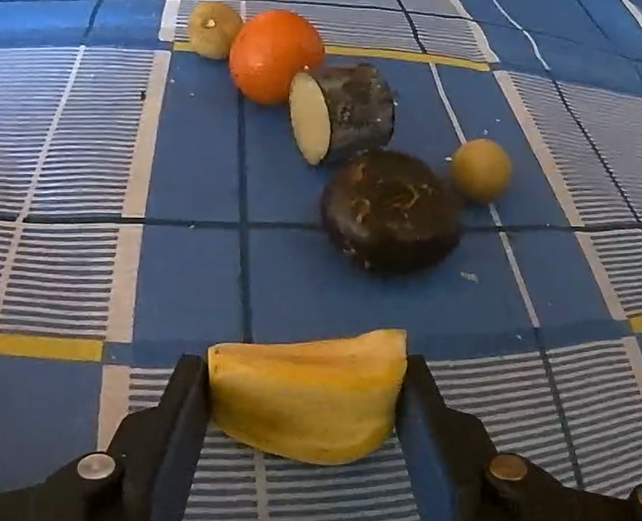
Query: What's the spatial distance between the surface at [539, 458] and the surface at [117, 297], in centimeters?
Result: 13.4 cm
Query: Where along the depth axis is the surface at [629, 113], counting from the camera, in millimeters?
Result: 255 mm
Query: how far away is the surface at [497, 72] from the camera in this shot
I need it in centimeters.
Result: 24.9 cm
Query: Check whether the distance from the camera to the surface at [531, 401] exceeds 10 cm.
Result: yes
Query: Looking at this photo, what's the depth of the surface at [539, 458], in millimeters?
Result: 134 mm
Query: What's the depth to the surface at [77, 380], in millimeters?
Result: 126 mm
